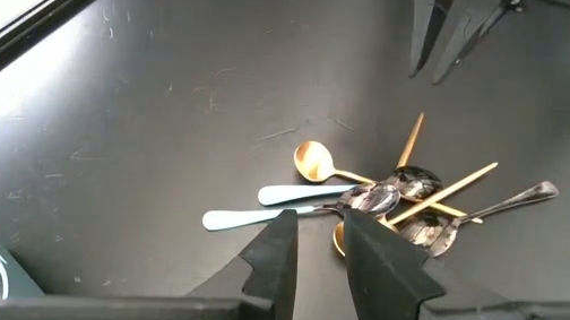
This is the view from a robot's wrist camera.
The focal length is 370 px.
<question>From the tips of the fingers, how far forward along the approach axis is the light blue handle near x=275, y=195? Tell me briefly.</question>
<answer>The light blue handle near x=275, y=195 is 205 mm ahead.</answer>
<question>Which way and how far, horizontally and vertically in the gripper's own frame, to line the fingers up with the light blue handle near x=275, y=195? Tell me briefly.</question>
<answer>It's 19 mm to the left and 88 mm down.</answer>
